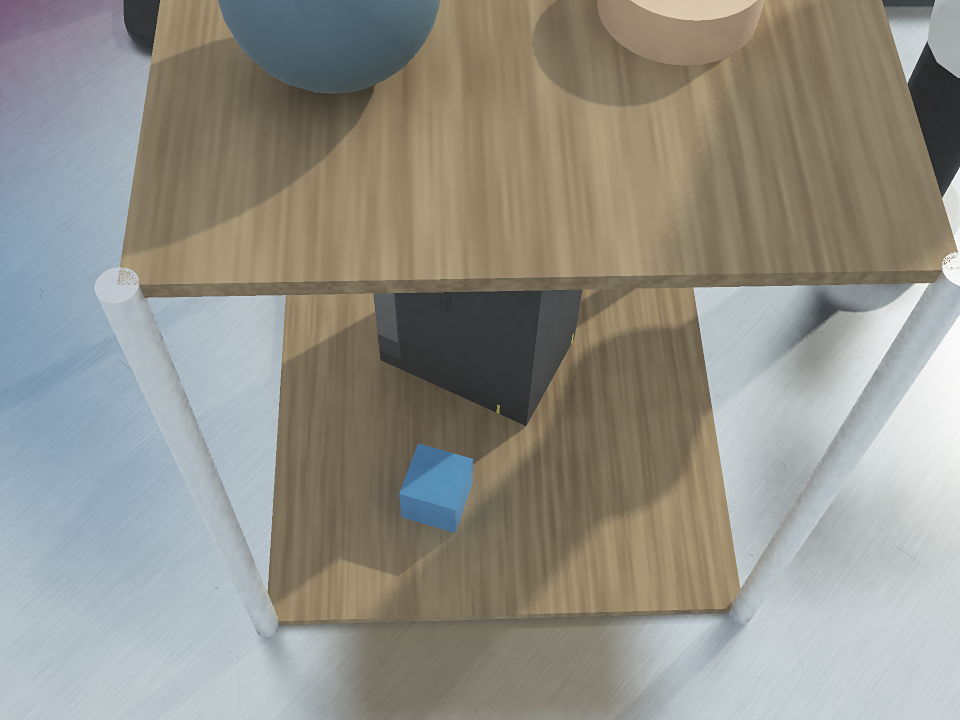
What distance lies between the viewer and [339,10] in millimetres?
314

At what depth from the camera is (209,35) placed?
37.5 cm

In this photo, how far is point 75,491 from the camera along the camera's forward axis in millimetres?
621

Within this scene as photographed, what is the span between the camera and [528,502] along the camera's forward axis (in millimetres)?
615

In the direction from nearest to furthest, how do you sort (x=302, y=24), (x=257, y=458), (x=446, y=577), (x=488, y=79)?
(x=302, y=24) → (x=488, y=79) → (x=446, y=577) → (x=257, y=458)

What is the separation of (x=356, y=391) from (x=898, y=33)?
1.531 feet

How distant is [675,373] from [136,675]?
32.9 cm

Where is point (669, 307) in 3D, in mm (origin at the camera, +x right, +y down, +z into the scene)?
(111, -31, 680)

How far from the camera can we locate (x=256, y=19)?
0.32 m

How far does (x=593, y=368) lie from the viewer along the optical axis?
0.66m

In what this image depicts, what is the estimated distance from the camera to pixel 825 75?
37.1 cm

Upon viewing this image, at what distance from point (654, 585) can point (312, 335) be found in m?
0.24

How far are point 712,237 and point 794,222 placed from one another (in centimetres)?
2.5

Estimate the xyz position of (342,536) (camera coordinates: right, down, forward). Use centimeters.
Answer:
(-7.2, 9.2, 60.3)

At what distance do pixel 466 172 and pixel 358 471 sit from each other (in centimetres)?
30.5

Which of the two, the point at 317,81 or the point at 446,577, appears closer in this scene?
the point at 317,81

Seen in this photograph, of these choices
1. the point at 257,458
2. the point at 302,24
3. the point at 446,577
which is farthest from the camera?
the point at 257,458

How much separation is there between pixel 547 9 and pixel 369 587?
1.049ft

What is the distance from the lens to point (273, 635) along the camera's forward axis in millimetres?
582

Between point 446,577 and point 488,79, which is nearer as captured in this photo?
point 488,79

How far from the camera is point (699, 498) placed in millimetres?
618

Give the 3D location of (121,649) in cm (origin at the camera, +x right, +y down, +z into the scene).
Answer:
(-17.9, 14.4, 57.7)
